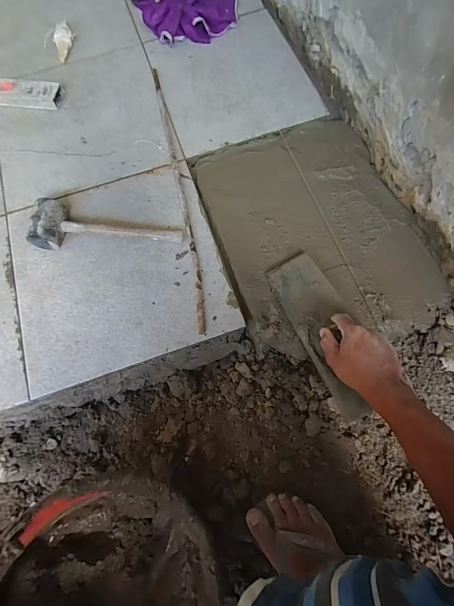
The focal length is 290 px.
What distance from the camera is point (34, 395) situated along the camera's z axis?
0.516 metres

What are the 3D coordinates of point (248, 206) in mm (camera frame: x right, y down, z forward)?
(46, -203, 622)

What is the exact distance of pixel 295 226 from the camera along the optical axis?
1.976 ft

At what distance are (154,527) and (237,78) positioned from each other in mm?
938

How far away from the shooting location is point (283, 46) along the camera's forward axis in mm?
756

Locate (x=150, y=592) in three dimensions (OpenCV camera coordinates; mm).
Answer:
(-101, 383, 390)

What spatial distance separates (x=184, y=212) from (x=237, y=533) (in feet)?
1.954

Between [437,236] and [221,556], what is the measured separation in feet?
2.197

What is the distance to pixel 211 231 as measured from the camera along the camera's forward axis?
23.89 inches

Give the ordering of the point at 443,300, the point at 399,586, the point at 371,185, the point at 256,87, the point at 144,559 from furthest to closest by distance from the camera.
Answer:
the point at 256,87
the point at 371,185
the point at 443,300
the point at 144,559
the point at 399,586

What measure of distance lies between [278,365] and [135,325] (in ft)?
0.902

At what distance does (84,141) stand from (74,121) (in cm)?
7.1

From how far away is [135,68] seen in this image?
0.751 metres

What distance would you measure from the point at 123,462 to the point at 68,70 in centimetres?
94.2

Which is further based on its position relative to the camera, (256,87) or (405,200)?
(256,87)

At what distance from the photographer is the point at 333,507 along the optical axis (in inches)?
19.90

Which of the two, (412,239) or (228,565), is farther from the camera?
(412,239)

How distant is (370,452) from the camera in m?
0.529

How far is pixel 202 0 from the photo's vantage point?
2.409 feet

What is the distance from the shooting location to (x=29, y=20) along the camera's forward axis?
80.0 centimetres

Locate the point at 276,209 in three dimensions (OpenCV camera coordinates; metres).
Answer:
(0.103, -0.195, 0.617)

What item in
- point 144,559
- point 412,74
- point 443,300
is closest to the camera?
point 144,559

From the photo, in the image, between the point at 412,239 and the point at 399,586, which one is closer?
the point at 399,586
